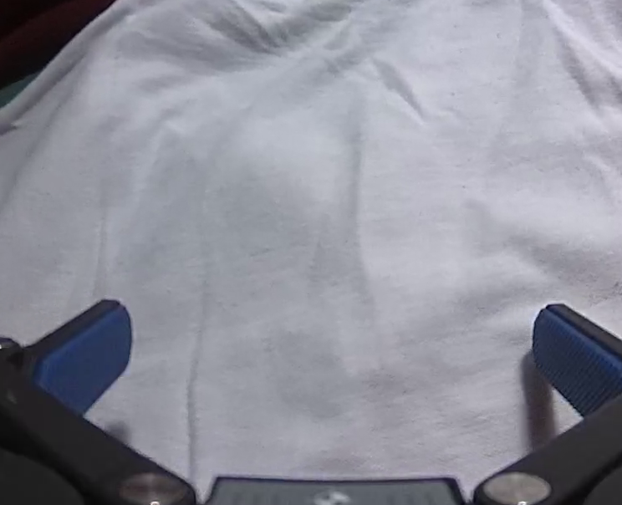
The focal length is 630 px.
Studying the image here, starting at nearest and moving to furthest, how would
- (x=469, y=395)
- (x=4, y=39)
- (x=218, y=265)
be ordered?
1. (x=469, y=395)
2. (x=218, y=265)
3. (x=4, y=39)

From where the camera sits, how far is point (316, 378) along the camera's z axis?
173mm

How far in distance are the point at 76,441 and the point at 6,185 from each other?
0.223 m

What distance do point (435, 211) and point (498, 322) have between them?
4.2cm

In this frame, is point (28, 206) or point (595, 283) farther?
point (28, 206)

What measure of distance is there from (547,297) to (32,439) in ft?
0.448

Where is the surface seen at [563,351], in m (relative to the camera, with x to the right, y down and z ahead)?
(0.058, 0.024, 0.136)

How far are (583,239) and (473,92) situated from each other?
6.8 cm

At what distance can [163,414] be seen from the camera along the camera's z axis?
182 millimetres

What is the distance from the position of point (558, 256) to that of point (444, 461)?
67mm

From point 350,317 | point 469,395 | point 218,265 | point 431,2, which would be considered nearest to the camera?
point 469,395

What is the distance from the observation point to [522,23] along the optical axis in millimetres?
210

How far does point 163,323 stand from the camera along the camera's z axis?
0.200 meters

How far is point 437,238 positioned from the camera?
183 millimetres

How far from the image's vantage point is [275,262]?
0.197 m

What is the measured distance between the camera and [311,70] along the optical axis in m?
0.235

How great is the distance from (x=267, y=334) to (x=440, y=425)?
58 millimetres

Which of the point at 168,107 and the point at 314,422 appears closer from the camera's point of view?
the point at 314,422

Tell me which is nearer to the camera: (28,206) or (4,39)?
(28,206)

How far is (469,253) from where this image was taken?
0.178m

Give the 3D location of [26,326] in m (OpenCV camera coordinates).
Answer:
(-0.106, 0.030, 0.216)

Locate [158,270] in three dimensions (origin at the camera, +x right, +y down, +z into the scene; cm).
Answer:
(-5.2, 0.7, 21.1)

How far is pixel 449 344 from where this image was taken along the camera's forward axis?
166 mm
